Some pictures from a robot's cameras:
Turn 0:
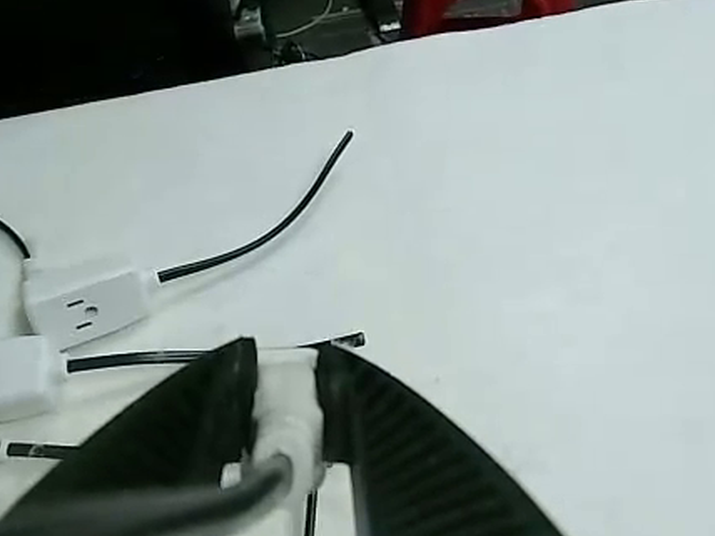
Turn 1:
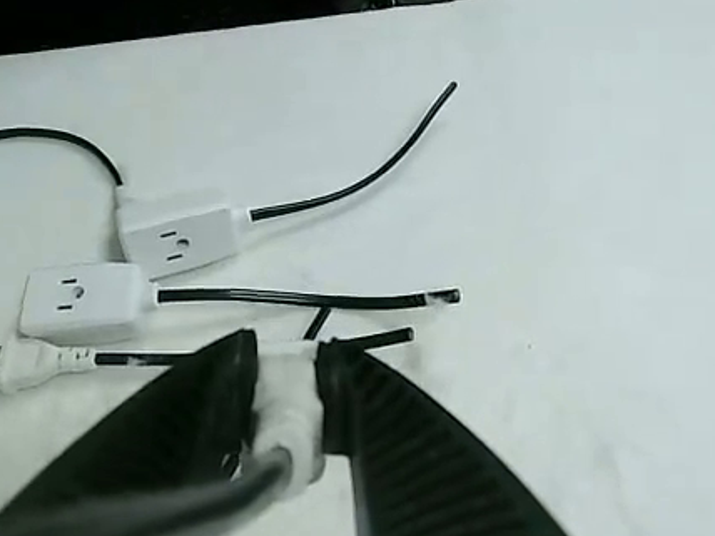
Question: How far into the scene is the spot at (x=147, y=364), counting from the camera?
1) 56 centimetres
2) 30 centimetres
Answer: 2)

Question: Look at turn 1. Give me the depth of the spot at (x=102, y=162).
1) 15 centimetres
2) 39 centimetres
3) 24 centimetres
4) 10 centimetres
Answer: 2)

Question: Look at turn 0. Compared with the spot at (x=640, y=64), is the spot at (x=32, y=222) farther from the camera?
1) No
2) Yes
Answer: 1)

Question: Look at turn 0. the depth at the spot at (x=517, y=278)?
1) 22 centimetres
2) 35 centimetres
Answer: 2)

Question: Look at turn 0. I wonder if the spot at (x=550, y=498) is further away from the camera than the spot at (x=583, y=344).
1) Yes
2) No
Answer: 2)

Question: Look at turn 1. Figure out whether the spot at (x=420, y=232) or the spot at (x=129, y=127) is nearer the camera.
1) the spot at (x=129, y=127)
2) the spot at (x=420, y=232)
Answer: 2)

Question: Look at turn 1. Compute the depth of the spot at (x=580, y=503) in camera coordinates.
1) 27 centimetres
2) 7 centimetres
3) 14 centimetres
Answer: 1)

